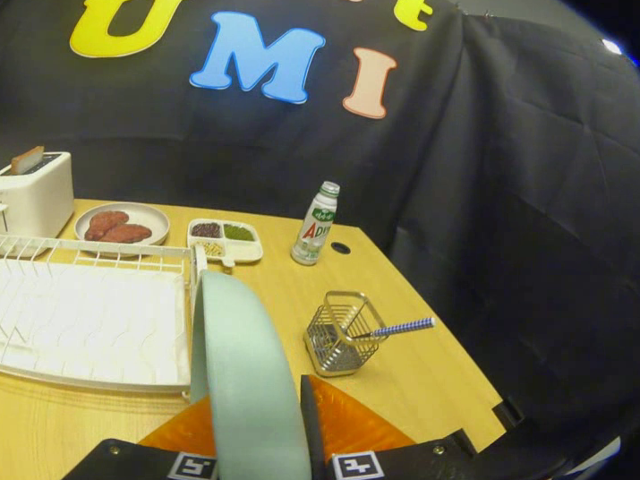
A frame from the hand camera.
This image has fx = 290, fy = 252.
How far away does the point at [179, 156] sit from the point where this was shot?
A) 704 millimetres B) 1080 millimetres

A) 704 millimetres

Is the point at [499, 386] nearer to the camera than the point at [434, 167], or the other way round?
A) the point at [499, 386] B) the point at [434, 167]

A) the point at [499, 386]

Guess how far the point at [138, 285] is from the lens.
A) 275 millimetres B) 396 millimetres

B) 396 millimetres

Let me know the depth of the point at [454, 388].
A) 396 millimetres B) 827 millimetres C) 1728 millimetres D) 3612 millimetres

A) 396 millimetres

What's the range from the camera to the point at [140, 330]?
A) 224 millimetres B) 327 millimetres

B) 327 millimetres

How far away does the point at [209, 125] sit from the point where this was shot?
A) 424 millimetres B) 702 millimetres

B) 702 millimetres

